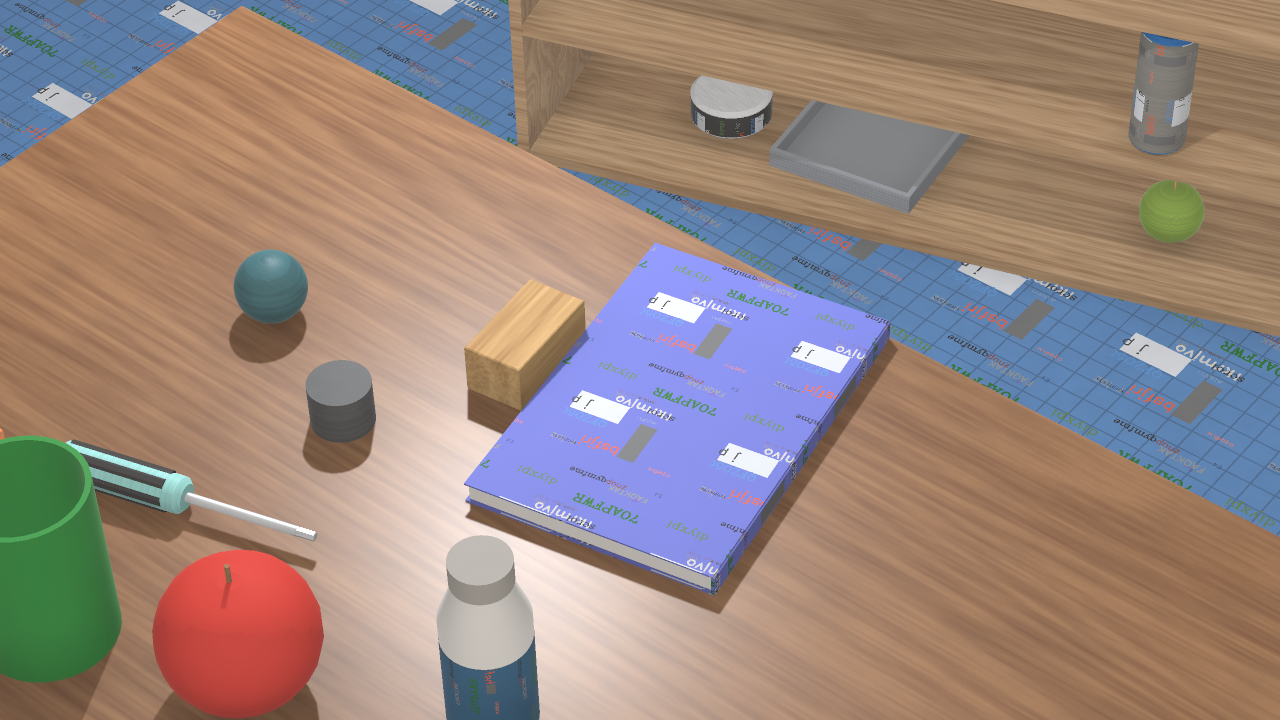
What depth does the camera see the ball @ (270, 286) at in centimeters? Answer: 153 centimeters
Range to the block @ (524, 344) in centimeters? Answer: 150 centimeters
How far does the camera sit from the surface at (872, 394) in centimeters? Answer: 151 centimeters
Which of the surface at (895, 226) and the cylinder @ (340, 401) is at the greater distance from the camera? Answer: The surface at (895, 226)
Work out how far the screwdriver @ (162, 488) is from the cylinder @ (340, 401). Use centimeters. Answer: 10 centimeters
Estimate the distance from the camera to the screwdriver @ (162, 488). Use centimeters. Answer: 144 centimeters
